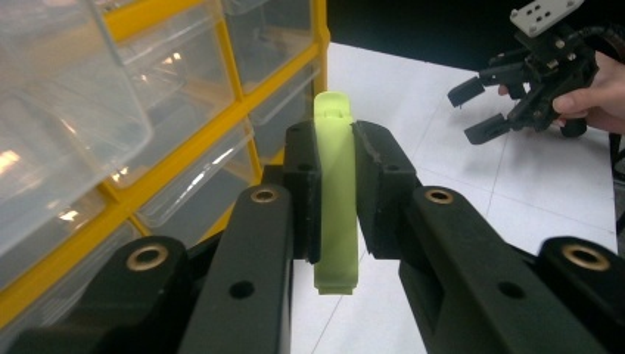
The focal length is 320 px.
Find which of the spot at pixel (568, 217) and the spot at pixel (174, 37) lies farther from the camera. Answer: The spot at pixel (568, 217)
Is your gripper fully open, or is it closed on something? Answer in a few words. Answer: Closed on an object.
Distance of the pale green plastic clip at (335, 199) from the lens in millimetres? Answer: Around 107 millimeters
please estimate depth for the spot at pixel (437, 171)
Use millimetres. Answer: Around 366 millimeters
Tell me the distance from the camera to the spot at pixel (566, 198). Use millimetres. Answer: Around 333 millimeters
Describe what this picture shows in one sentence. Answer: Your dark gripper holds a long, pale green plastic object over a white surface, beside clear drawers in a yellow frame, while a person's hand holds another black gripper at the upper right.
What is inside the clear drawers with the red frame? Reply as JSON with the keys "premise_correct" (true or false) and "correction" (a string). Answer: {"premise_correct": false, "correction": "The frame around the clear drawers is yellow, not red."}
